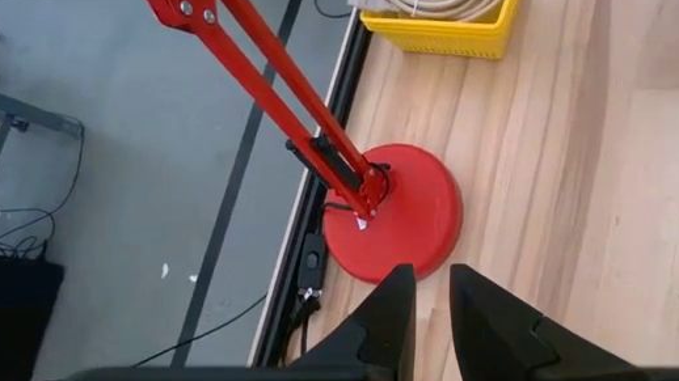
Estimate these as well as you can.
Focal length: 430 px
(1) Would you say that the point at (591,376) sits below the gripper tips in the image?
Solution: yes
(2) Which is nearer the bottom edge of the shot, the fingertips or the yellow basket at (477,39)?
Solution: the fingertips
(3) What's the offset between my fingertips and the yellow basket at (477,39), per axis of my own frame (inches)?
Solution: right: 2.7 inches, up: 2.9 inches, forward: 13.5 inches
